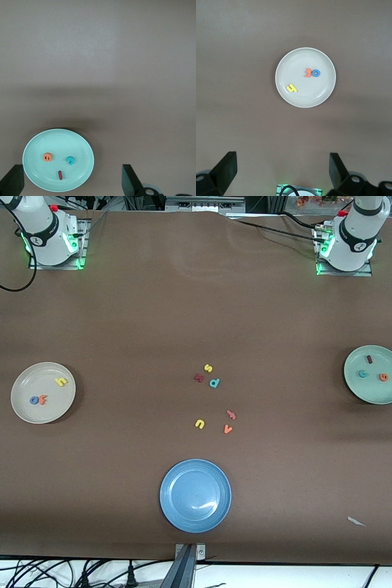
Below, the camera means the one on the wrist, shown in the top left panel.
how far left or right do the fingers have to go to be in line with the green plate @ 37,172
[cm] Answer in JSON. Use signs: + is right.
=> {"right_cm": -12.5}
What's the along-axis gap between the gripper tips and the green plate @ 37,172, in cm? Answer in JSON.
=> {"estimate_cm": 30.4}
